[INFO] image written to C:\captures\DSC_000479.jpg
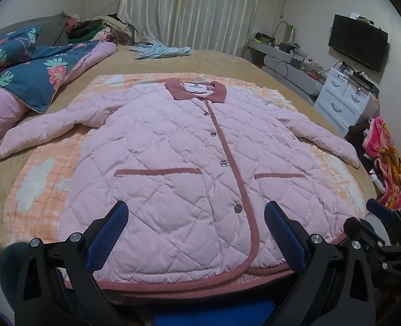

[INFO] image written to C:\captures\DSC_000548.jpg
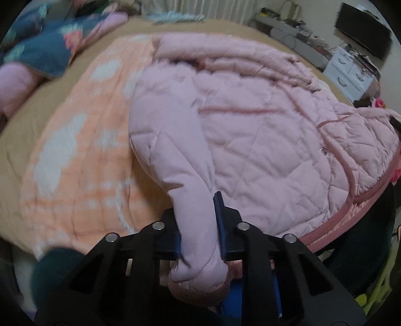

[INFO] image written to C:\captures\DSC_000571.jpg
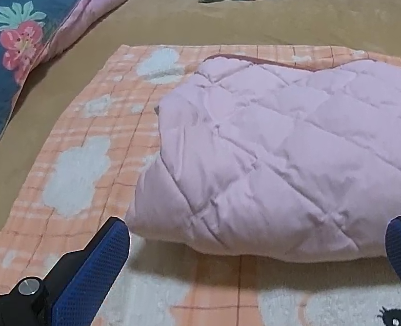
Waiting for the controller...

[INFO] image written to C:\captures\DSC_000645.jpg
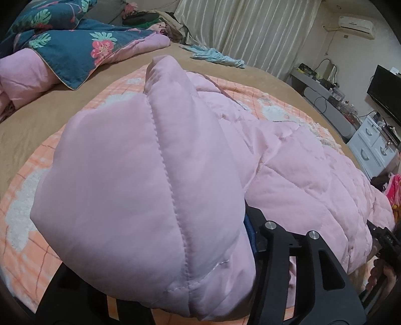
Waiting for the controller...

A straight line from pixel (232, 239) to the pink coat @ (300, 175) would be 0.4ft long.
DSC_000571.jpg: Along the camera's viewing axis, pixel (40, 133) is 1.6ft out.
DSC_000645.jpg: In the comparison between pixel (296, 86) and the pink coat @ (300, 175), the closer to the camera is the pink coat @ (300, 175).
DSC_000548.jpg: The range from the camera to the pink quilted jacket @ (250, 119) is 0.6ft.
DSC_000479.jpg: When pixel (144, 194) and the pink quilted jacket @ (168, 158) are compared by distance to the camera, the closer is pixel (144, 194).
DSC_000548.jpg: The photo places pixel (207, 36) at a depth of 1.1ft.
